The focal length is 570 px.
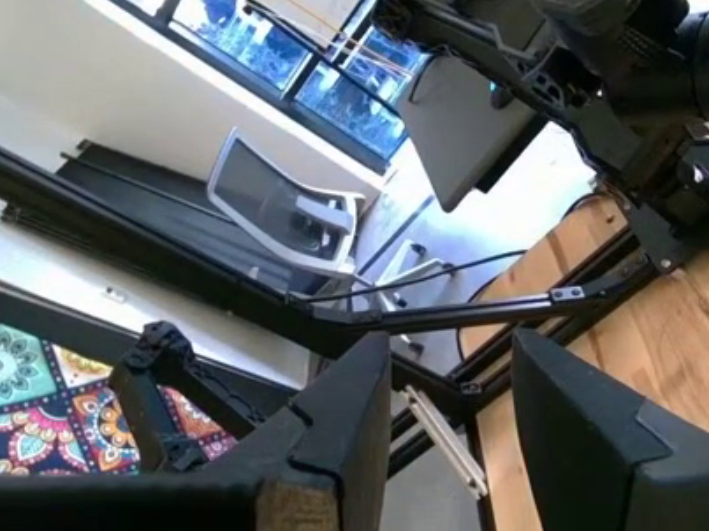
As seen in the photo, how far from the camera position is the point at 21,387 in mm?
2067

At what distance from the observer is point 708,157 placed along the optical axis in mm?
546

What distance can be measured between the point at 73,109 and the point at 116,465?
7.715 ft

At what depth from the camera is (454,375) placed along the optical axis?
0.755 meters

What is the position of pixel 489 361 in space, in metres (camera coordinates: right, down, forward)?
(0.177, 0.124, 0.732)

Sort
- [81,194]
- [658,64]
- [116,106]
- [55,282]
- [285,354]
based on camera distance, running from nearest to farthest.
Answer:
[658,64] → [81,194] → [55,282] → [285,354] → [116,106]

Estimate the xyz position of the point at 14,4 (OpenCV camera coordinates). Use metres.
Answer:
(-1.858, -1.436, 3.237)

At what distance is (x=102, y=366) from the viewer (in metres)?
2.264

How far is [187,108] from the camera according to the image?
3540 mm

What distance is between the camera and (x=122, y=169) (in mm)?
3554

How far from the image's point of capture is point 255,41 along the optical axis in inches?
135.39

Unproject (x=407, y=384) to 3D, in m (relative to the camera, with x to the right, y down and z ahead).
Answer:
(0.066, 0.145, 0.700)

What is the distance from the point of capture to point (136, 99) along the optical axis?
3510 mm

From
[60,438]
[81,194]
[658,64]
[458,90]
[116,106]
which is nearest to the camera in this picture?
[658,64]

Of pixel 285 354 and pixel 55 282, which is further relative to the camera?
pixel 285 354

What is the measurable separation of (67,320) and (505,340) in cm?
205.8

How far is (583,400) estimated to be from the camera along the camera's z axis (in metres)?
0.073

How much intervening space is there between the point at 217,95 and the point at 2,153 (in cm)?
317.0

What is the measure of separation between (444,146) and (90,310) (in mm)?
1897

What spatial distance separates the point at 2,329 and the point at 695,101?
2.392 metres

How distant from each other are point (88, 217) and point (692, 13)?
20.15 inches

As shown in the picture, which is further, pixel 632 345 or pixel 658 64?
pixel 632 345

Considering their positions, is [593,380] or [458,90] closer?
[593,380]
